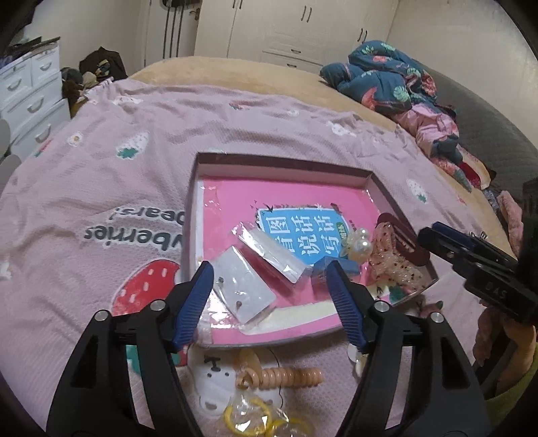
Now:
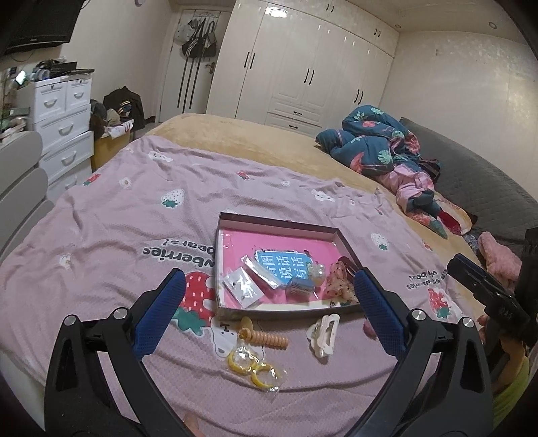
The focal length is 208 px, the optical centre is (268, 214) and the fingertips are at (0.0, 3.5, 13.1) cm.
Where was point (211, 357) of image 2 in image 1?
[196, 417]
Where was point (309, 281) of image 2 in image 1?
[351, 262]
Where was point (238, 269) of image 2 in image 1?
[228, 249]
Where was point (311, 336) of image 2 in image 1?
[355, 357]
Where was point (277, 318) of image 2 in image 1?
[300, 338]
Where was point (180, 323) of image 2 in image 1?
[136, 365]
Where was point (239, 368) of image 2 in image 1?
[244, 434]
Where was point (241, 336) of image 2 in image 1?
[243, 384]
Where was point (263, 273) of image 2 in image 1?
[271, 253]
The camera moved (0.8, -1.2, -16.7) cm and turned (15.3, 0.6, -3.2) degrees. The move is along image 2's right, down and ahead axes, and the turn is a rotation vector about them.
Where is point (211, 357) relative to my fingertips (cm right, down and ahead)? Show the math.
Match in image 1: (196, 417)
Lens distortion: too large to triangulate
Depth by eye ~ 21.7 cm
Right of the camera ~ -7.5 cm
Down from the camera ~ 18.8 cm
From the fingertips = (right, down, depth) - fingertips = (-7.5, 18.8, 21.7) - (0.0, 3.5, 13.1) = (-7.5, 15.3, 8.6) cm
Is that point where the fingertips would close? no
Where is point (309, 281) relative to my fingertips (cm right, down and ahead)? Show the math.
Match in image 1: (351, 262)
Lens distortion: small
Corrected for the turn = (351, 262) rotated by (-15.3, -0.6, 3.2) degrees = (353, 331)
Shift in y = 331 - 281 = 50 px
Pixels from centre = 331 - 214 = 117 px
Depth = (focal length * move down - pixels from centre * move ahead) / shift = (208 * (-1.2) - 117 * (-16.7)) / 50 = (-249.6 - (-1953.9)) / 50 = 1704.3 / 50 = 34.1 cm
Right of the camera ~ 7.0 cm
Down from the camera ~ 11.6 cm
From the fingertips = (right, down, depth) - fingertips = (7.0, 11.6, 34.1) - (0.0, 3.5, 13.1) = (7.0, 8.1, 21.0) cm
Is that point where the fingertips would close? no
